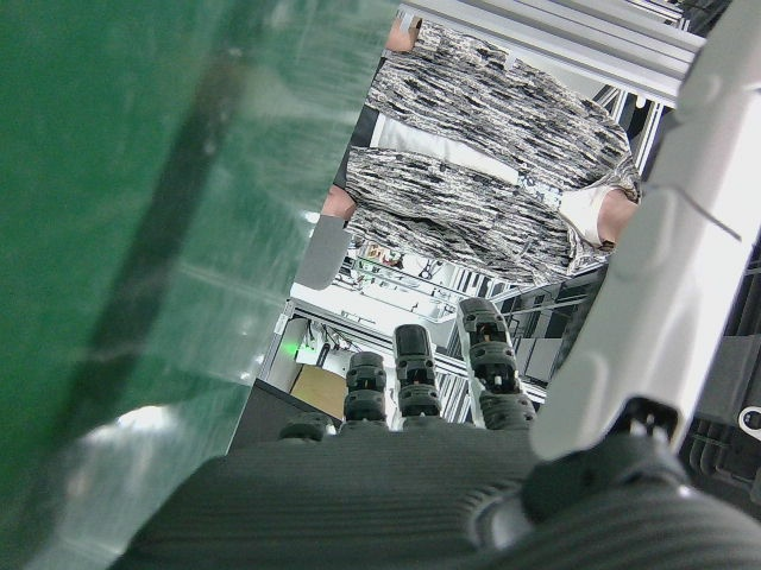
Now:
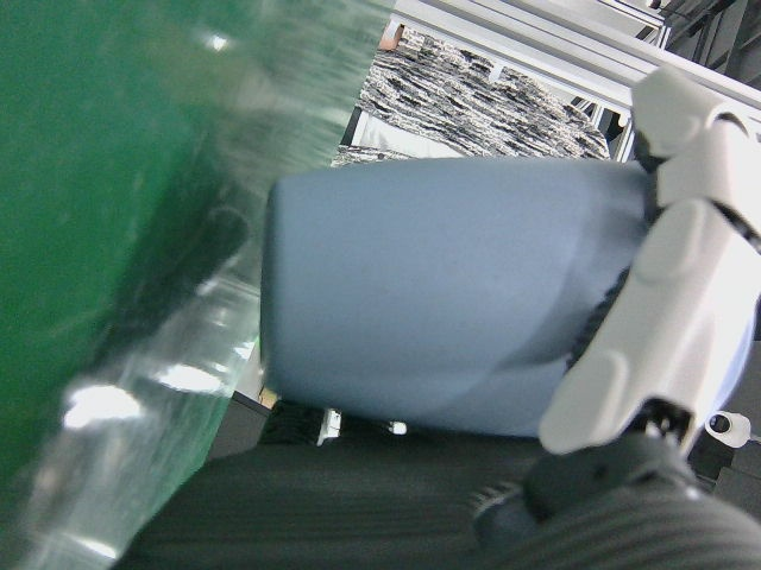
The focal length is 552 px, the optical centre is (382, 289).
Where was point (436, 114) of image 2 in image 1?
[454, 113]
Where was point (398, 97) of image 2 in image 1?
[416, 98]
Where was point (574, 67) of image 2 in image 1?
[590, 53]
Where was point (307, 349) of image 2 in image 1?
moved
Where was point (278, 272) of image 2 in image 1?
moved
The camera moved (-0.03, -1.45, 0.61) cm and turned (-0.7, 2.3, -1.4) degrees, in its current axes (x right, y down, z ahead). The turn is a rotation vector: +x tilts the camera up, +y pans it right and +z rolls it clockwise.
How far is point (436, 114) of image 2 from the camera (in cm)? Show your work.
In image 1: (454, 113)
Lens distortion: small
Corrected for the turn = (454, 113) rotated by (0.7, -2.3, 1.4) degrees = (436, 108)
Parallax in y = 108 - 114 = -6 px, too small to triangulate
Estimated depth ≈ 123.2 cm
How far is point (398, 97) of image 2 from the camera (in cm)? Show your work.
In image 1: (416, 98)
Lens distortion: small
Corrected for the turn = (416, 98) rotated by (0.7, -2.3, 1.4) degrees = (399, 91)
Parallax in y = 91 - 97 = -6 px, too small to triangulate
Estimated depth ≈ 123.1 cm
